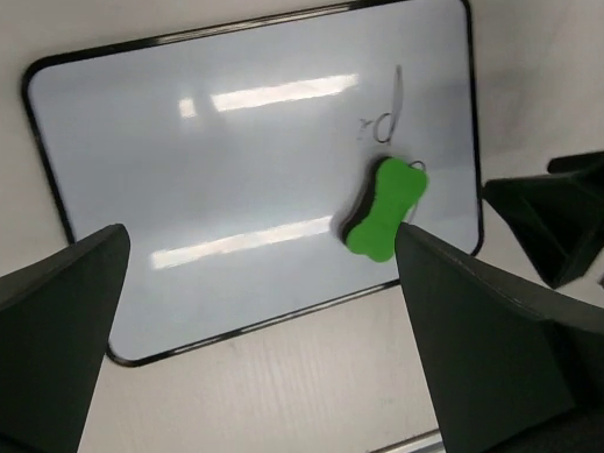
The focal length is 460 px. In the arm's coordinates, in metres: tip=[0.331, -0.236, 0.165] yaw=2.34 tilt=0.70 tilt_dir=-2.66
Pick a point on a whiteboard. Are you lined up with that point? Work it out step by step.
Whiteboard: at (225, 141)
Where the gripper would land if lowered vertically: (207, 157)
Error right in the picture ~ 0.012 m
Error up in the picture ~ 0.009 m
Picture right, in the arm's axes = (cos(yaw), sin(yaw)) = (cos(2.34), sin(2.34)) = (-0.696, 0.718)
Picture up, in the arm's axes = (-sin(yaw), cos(yaw)) = (-0.718, -0.696)
Move = error right * picture right + error up * picture up = 0.012 * (-0.696, 0.718) + 0.009 * (-0.718, -0.696) = (-0.015, 0.002) m
New position = tip + move = (0.331, -0.236) + (-0.015, 0.002) = (0.316, -0.234) m
Length of the move = sqrt((-0.015)**2 + 0.002**2) = 0.015 m
Lined up (within 0.02 m)? 0.015 < 0.02, so yes
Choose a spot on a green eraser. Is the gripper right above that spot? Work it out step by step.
Green eraser: at (396, 185)
Where the gripper would land if lowered vertically: (207, 157)
Error right in the picture ~ 0.129 m
Error up in the picture ~ -0.023 m
Picture right, in the arm's axes = (cos(yaw), sin(yaw)) = (cos(2.34), sin(2.34)) = (-0.696, 0.718)
Picture up, in the arm's axes = (-sin(yaw), cos(yaw)) = (-0.718, -0.696)
Move = error right * picture right + error up * picture up = 0.129 * (-0.696, 0.718) + (-0.023) * (-0.718, -0.696) = (-0.073, 0.109) m
New position = tip + move = (0.331, -0.236) + (-0.073, 0.109) = (0.258, -0.127) m
Length of the move = sqrt((-0.073)**2 + 0.109**2) = 0.131 m
Lined up (within 0.02 m)? 0.131 >= 0.02, so no
